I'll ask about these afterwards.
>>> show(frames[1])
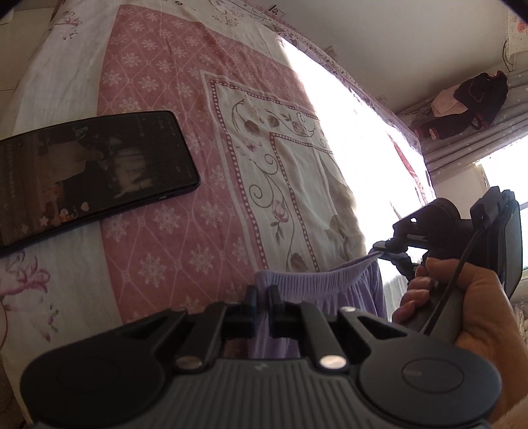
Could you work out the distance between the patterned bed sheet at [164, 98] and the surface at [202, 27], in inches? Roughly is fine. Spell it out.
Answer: Seven inches
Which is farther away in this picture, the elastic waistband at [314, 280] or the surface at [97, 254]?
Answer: The elastic waistband at [314, 280]
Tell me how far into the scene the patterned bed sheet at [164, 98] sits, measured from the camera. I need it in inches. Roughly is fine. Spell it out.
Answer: Seven inches
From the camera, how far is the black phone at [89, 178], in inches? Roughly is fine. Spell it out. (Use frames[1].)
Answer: Five inches
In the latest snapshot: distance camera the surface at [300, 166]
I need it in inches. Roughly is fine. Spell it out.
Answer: Twelve inches
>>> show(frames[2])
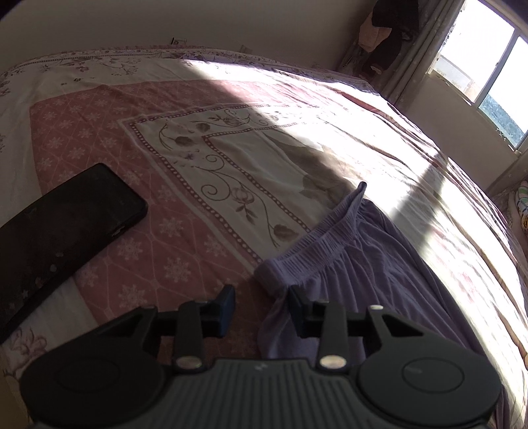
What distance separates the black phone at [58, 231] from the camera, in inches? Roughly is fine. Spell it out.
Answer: Five inches
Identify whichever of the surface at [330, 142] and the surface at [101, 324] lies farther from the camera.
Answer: The surface at [330, 142]
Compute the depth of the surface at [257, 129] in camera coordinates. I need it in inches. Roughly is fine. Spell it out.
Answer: Thirteen inches
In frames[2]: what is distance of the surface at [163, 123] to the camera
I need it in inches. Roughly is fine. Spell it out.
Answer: Eleven inches
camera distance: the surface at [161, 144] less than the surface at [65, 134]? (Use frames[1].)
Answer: No
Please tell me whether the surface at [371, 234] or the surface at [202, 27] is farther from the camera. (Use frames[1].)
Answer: The surface at [371, 234]
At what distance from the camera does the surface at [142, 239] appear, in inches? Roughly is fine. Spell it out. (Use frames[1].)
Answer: Six inches
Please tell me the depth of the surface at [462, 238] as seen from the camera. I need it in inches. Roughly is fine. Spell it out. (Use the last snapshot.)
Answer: Seventeen inches
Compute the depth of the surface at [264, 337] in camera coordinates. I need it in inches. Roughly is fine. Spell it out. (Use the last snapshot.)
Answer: Six inches
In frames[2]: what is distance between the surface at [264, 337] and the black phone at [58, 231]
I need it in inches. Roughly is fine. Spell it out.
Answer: Six inches
